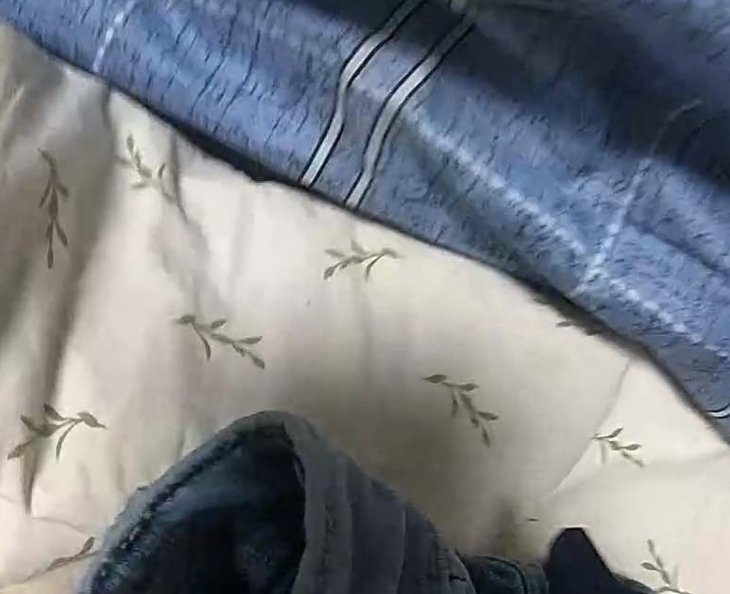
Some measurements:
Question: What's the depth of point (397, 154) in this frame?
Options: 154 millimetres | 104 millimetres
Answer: 154 millimetres

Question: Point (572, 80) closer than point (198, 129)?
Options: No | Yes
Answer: Yes

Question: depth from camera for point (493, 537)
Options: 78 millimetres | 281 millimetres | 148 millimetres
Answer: 148 millimetres

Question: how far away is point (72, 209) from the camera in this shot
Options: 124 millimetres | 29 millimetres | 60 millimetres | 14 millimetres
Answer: 124 millimetres

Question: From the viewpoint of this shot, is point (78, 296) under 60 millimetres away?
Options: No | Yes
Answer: No

